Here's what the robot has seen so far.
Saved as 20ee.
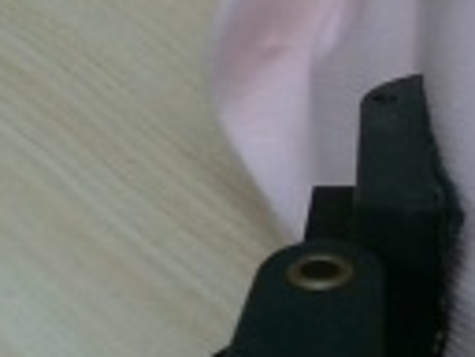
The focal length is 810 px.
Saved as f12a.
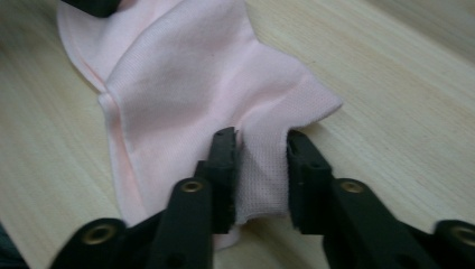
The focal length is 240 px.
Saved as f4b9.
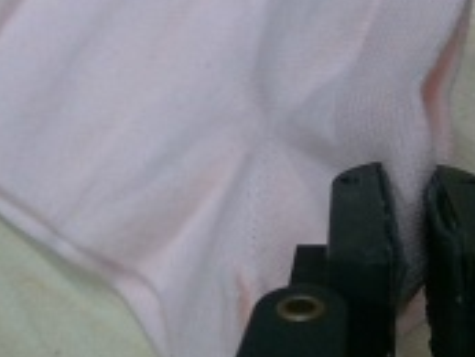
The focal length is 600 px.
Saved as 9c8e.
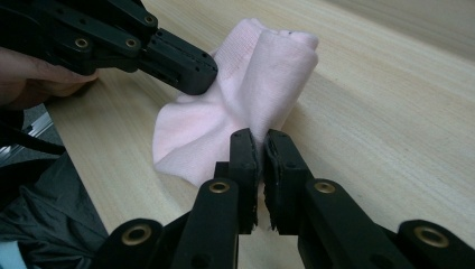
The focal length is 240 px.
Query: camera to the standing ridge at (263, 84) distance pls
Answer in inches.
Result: 3.6 in.
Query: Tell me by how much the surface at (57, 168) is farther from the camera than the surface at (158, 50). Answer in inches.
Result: Around 4.5 in, I think.
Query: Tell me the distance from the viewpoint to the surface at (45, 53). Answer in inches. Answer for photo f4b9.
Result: 6.9 in from the camera.
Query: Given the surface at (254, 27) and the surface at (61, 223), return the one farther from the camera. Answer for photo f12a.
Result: Farther: the surface at (254, 27)
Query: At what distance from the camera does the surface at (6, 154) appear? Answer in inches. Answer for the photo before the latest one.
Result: About 6.7 in.
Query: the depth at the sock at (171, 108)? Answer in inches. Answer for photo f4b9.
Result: Close to 5.9 in.
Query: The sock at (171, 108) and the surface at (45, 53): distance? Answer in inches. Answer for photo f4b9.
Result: It comes to 1.9 in.
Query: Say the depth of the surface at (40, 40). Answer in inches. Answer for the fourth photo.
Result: Depth: 4.5 in.
